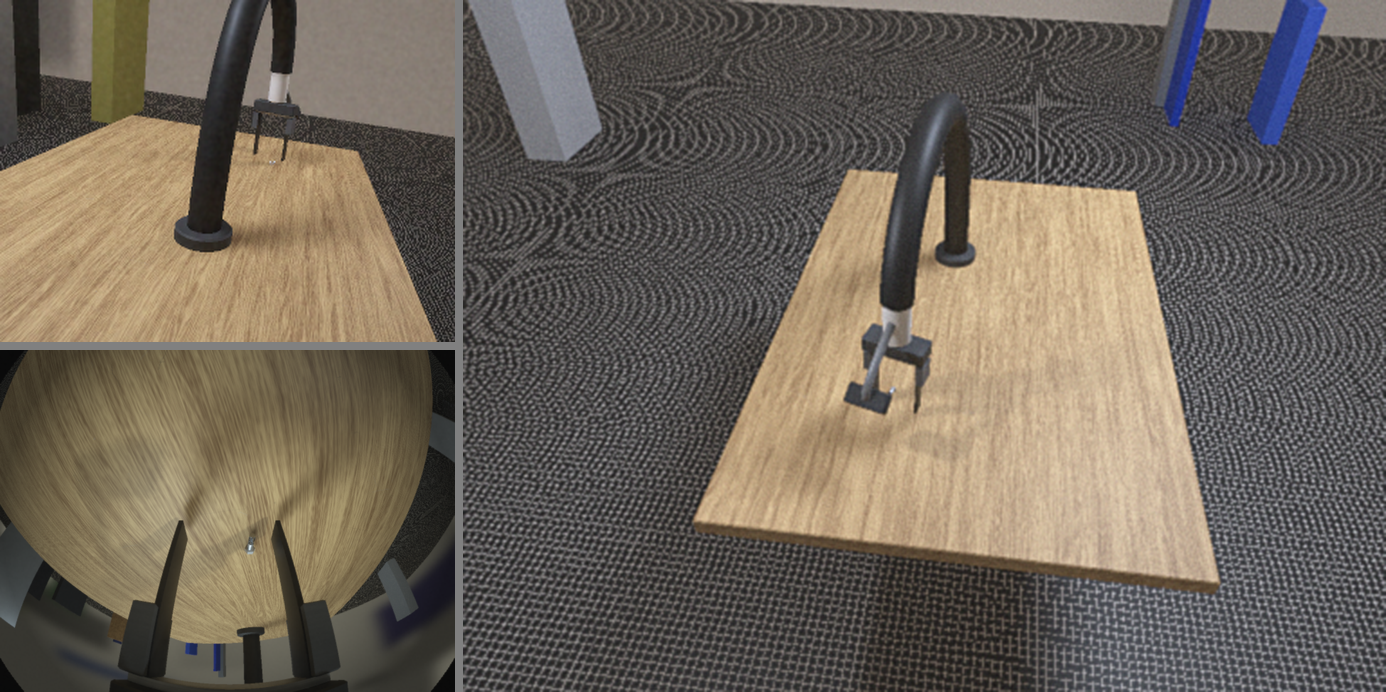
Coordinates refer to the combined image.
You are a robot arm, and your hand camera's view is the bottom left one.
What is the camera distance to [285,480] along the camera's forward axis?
116mm

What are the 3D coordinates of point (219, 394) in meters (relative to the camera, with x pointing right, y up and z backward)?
(-0.004, 0.074, -0.077)

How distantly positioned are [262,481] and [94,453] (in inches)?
5.35

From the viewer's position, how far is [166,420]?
8.6 cm

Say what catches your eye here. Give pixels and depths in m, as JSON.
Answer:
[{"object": "bolt", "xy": [249, 547], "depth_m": 0.154}]

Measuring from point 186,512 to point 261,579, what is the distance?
14.3cm

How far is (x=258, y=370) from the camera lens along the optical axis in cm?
6.6

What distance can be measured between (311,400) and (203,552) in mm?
166

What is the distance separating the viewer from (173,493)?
122mm

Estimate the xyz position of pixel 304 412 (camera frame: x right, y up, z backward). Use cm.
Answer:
(4.9, 6.9, -8.2)

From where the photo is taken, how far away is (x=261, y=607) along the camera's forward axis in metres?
0.29

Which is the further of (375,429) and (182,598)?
(182,598)

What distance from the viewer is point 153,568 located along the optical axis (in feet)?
0.64

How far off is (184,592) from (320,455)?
0.835 feet

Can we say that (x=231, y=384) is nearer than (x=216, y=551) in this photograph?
Yes

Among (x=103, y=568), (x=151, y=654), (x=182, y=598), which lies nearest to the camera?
(x=151, y=654)

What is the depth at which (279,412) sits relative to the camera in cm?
8.4

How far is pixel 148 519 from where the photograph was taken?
140mm
